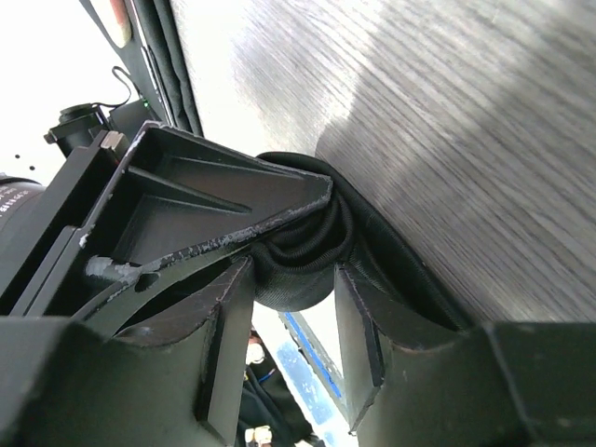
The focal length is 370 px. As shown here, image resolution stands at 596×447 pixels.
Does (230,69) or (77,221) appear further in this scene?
(230,69)

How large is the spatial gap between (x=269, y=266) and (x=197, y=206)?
0.04m

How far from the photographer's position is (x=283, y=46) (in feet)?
0.47

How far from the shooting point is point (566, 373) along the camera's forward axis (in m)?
0.03

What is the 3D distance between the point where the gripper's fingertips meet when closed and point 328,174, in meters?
0.04

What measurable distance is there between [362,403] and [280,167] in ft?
0.31

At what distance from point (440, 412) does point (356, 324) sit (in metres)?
0.05

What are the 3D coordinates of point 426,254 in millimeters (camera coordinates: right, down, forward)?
(44, 11, 126)

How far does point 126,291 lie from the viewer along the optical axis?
119mm

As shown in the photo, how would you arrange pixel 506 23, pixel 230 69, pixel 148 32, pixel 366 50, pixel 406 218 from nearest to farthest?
pixel 506 23 → pixel 366 50 → pixel 406 218 → pixel 230 69 → pixel 148 32

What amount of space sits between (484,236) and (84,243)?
0.403ft

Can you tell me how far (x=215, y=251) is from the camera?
0.14m

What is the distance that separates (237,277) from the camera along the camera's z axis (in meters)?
0.12

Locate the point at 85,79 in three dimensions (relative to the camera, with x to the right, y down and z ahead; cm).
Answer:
(-43.4, -29.1, 73.1)

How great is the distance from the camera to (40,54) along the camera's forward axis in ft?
2.14

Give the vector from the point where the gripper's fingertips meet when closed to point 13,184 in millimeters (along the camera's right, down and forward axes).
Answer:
(-116, -34, 1)

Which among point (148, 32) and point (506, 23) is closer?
point (506, 23)

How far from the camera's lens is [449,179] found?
0.10 metres

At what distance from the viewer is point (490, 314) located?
0.11m

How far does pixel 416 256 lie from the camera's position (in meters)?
0.13

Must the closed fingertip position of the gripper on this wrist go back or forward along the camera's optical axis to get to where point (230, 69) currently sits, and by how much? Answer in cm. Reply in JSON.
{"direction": "forward", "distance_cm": 5.6}

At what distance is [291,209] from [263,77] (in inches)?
2.80

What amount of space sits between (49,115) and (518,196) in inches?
35.54

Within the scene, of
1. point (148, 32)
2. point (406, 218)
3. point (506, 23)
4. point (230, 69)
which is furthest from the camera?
point (148, 32)

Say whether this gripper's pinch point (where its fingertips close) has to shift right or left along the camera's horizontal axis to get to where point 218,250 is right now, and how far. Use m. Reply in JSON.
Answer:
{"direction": "left", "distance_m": 0.027}

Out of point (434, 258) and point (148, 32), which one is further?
point (148, 32)

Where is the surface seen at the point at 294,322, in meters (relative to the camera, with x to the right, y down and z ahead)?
(-0.005, 0.110, 0.404)
